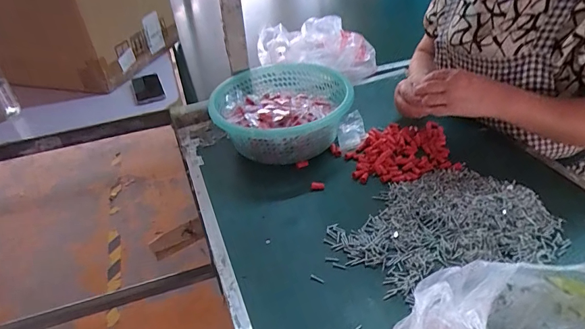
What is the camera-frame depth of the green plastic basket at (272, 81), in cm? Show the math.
Edges: (207, 102), (353, 102)
Real size parallel to the image plane ≈ 29.7 cm
Size in pixels = 353 − 207 = 146 px
Focal length ≈ 390 px
Distance from the camera = focal length × real size / size in pixels = 390 × 29.7 / 146 = 79.3 cm
